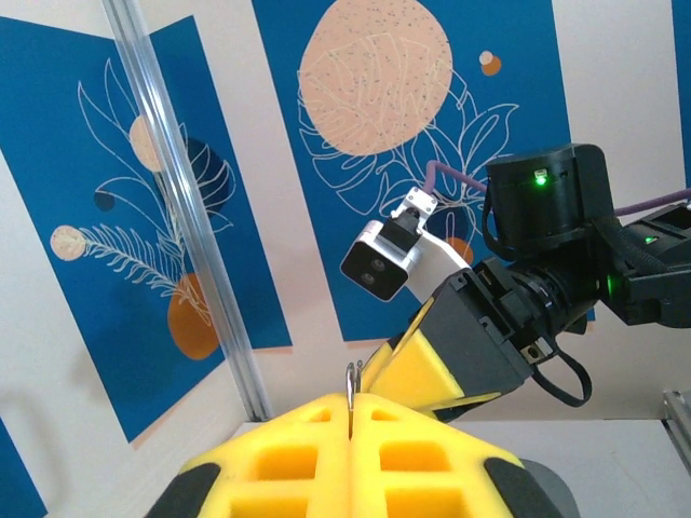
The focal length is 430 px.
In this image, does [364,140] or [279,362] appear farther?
[279,362]

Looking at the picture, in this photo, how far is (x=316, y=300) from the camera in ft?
2.585

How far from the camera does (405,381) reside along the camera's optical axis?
7.65 inches

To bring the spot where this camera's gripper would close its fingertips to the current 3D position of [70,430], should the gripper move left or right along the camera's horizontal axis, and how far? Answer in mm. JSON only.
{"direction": "left", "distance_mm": 367}

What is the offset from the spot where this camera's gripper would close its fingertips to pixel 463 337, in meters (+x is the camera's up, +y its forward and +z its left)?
(-0.002, 0.105, -0.053)

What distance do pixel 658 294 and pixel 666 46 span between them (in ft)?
1.449

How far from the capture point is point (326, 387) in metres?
0.835

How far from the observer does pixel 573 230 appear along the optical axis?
10.37 inches

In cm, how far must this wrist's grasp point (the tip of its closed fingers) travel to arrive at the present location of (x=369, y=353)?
70.4

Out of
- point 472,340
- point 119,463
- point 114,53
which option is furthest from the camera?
point 114,53

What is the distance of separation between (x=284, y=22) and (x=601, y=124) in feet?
1.604

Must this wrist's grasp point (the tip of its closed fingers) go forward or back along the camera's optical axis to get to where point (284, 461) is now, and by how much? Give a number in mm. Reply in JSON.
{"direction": "back", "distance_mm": 21}

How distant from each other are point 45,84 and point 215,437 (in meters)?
0.647

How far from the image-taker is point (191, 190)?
798 mm

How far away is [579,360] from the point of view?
657mm

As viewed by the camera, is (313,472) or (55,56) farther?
(55,56)

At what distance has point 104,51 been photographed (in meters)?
0.700

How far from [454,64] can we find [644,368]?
0.529 meters

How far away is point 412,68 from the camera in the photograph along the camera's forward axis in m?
0.619

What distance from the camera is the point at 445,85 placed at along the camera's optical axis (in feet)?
2.005

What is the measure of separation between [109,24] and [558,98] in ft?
2.396

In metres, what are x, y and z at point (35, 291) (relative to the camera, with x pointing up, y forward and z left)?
(-0.044, 0.545, 0.403)

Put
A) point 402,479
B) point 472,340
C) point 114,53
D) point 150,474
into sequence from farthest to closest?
point 114,53
point 150,474
point 472,340
point 402,479

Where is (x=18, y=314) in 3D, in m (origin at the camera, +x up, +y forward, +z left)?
(-0.070, 0.524, 0.408)

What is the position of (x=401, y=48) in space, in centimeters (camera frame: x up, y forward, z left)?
(30.7, 61.6, -8.0)

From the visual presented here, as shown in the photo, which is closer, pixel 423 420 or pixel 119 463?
pixel 423 420

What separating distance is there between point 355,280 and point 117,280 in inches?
20.40
